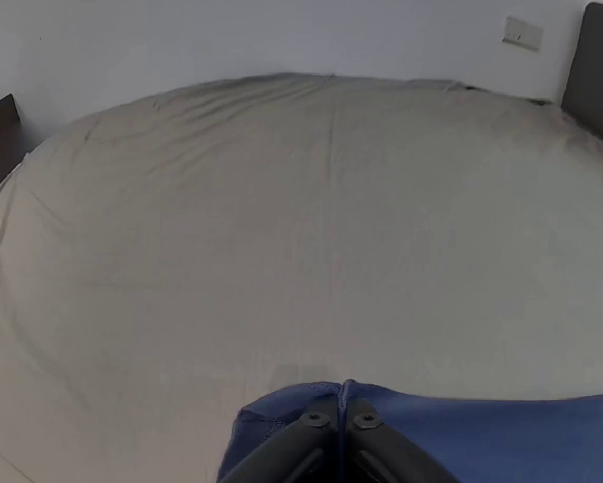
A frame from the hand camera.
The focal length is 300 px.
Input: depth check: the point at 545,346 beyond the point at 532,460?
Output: yes
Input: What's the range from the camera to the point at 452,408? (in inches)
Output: The point at 452,408 sits about 7 inches away.
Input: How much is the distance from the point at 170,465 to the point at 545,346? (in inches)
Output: Close to 13 inches.
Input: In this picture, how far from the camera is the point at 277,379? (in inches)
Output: Estimated at 8 inches.
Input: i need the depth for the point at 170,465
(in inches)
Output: The camera is 6 inches from the point at 170,465.
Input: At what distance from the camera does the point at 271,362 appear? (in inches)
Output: That's 9 inches.
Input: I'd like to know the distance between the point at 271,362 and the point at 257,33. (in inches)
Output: Best guess: 38 inches.
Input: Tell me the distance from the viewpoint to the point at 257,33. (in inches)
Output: 32 inches, roughly.
